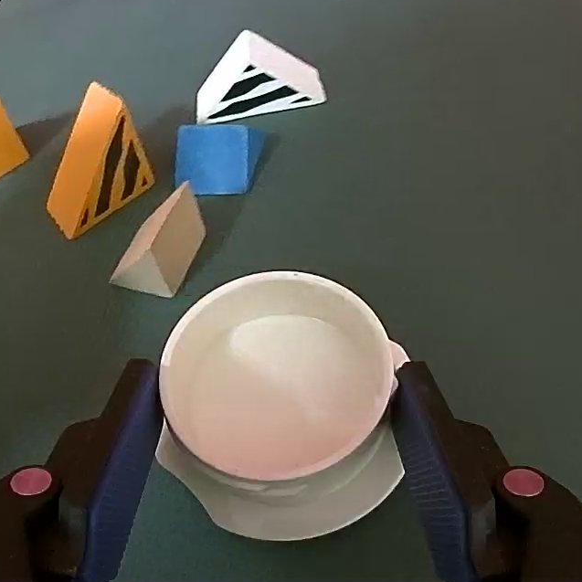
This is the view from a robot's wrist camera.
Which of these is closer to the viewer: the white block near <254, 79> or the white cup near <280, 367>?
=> The closer one is the white cup.
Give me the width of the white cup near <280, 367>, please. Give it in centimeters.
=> Just about 4.9 centimeters.
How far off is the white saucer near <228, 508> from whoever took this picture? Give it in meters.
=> 0.114 meters.
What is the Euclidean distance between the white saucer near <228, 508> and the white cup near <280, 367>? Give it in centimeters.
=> I'd say 3.4 centimeters.
